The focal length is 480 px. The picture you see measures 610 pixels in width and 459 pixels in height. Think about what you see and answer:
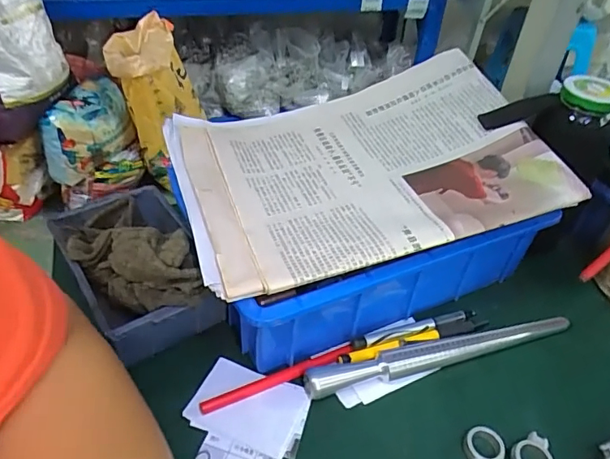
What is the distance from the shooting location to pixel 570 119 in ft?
1.32

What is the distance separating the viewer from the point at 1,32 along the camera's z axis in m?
1.61

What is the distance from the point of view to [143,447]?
0.803 feet

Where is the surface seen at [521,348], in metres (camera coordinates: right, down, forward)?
(0.183, 0.100, 0.404)

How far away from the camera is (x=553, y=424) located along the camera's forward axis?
35.8 cm

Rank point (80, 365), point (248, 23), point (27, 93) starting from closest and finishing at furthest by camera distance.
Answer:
point (80, 365) → point (27, 93) → point (248, 23)

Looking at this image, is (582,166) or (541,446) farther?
(582,166)

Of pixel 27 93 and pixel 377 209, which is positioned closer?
pixel 377 209

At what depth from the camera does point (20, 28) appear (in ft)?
5.55

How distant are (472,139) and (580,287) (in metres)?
0.19

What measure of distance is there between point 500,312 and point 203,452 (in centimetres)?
27.5

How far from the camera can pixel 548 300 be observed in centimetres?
44.8

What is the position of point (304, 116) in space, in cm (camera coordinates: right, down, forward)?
(0.0, -10.8, 45.9)

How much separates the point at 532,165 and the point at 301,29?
1.69 metres

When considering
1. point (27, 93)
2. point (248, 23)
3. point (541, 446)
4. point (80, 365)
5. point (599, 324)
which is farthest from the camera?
point (248, 23)

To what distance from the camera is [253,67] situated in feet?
6.83

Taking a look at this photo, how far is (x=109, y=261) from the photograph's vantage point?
0.36 metres

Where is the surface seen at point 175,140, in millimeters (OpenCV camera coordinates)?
(-120, -82, 444)

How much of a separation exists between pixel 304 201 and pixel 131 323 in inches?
6.01

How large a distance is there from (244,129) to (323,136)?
7.6 cm

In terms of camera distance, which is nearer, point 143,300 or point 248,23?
point 143,300

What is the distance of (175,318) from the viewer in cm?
34.8

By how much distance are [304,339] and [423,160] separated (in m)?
0.18
